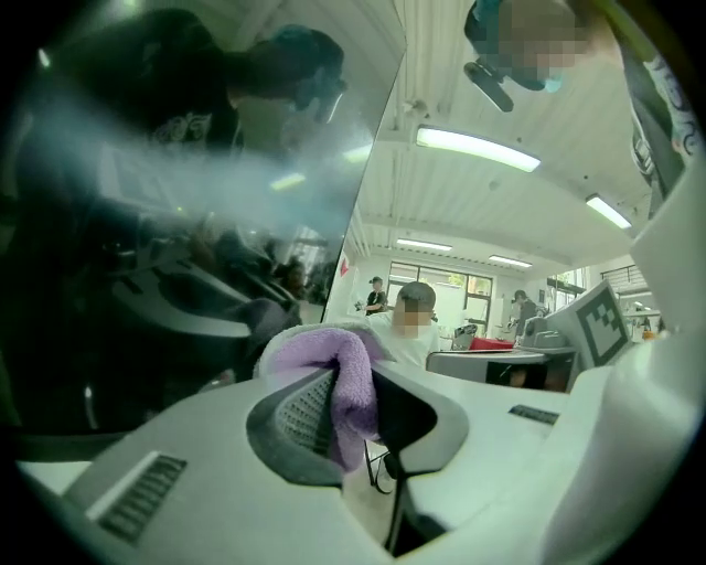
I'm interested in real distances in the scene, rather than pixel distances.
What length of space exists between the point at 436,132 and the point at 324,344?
5.720 ft

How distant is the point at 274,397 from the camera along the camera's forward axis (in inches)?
2.43

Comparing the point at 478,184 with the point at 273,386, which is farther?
the point at 478,184

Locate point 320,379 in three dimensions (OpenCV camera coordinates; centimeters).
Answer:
(-1.7, 5.4, 8.2)

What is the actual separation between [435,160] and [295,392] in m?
2.73

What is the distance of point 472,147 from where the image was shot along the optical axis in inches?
40.71

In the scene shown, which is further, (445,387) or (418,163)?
(418,163)

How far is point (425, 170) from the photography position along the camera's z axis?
2.09 meters

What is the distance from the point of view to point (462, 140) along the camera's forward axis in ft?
3.33

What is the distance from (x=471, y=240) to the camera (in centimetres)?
307.2

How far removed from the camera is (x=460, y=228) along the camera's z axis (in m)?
3.14

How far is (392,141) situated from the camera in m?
1.52

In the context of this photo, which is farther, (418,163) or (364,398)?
(418,163)

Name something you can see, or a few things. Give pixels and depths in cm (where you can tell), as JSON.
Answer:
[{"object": "purple cloth", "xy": [330, 351], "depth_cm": 10.0}, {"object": "TV screen", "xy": [164, 243]}]

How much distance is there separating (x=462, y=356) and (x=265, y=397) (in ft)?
0.52

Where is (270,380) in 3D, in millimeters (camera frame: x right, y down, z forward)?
(-41, 51, 73)

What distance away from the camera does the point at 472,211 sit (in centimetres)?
257.8

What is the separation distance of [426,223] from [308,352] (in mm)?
3852
